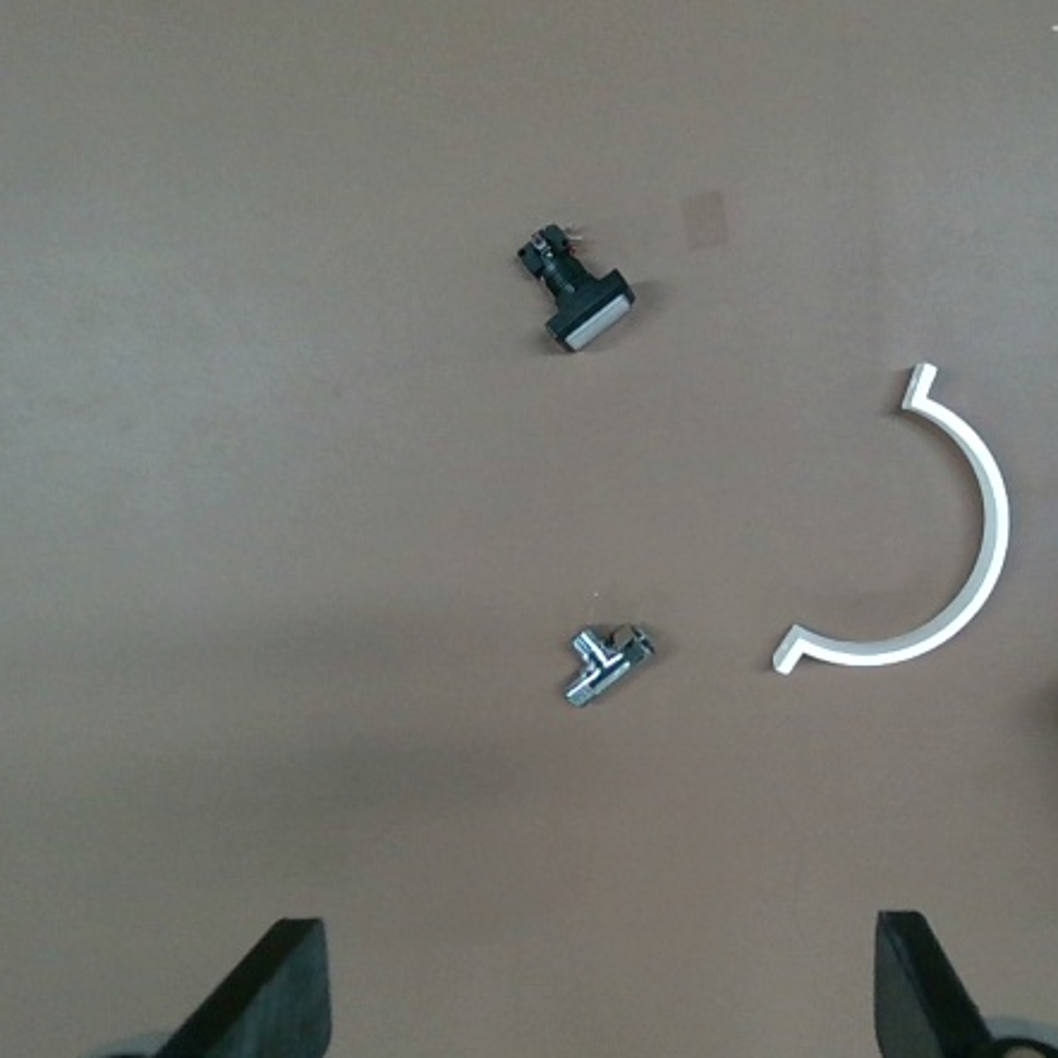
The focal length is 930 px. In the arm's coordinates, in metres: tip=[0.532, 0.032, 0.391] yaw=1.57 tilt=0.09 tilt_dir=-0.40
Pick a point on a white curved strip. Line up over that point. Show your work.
White curved strip: pixel (994, 532)
Spot straight below the gripper: (672, 573)
Offset right in the image ≈ 0.187 m
Offset up in the image ≈ 0.022 m
Image right, in the arm's axes = (cos(yaw), sin(yaw)) = (cos(1.57), sin(1.57)) = (0.001, 1.000)
Image up, in the arm's axes = (-sin(yaw), cos(yaw)) = (-1.000, 0.001)
Move = offset right × image right + offset up × image up = 0.187 × (0.001, 1.000) + 0.022 × (-1.000, 0.001) = (-0.022, 0.187) m
Target = tip + move = (0.532, 0.032) + (-0.022, 0.187) = (0.510, 0.219) m
Length of the move = √((-0.022)² + 0.187²) = 0.188 m
Lined up already (within 0.02 m)? 0.188 ≥ 0.02, so no
